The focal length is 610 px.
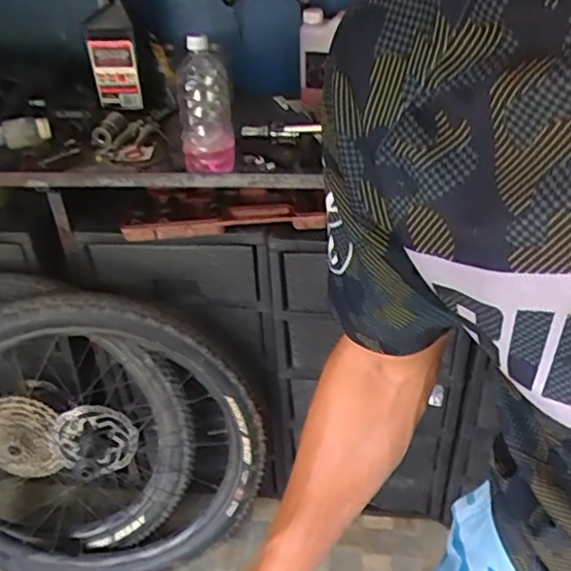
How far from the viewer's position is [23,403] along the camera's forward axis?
1201 mm

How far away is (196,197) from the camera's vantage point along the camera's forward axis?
1.106 meters

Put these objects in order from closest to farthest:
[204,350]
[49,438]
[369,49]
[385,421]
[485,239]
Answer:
1. [485,239]
2. [369,49]
3. [385,421]
4. [204,350]
5. [49,438]

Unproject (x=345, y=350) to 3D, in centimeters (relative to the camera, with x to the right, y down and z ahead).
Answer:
(4.8, 5.2, 48.1)

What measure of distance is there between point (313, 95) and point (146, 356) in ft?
1.982

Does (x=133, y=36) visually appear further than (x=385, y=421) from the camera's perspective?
Yes

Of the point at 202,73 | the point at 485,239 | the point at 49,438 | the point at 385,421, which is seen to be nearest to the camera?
the point at 485,239

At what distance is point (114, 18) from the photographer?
113.1cm

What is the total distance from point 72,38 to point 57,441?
858mm

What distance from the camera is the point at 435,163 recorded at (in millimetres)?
255

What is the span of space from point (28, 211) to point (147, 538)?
2.445 feet

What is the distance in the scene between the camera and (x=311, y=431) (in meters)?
0.500

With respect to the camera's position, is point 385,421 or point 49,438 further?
point 49,438

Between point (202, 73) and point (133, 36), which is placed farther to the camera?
point (133, 36)

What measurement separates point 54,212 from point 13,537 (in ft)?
2.302

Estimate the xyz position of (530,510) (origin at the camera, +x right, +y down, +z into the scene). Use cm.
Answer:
(18.2, 16.7, 45.0)

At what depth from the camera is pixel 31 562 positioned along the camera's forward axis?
127.7 centimetres

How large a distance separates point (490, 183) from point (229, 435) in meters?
1.025

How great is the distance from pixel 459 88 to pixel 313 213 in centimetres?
77.8

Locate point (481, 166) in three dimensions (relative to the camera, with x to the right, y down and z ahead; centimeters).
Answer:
(7.9, -4.8, 24.5)

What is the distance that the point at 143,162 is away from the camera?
1.062 m

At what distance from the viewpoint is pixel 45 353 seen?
4.116ft

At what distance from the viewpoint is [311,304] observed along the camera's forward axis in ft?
3.699
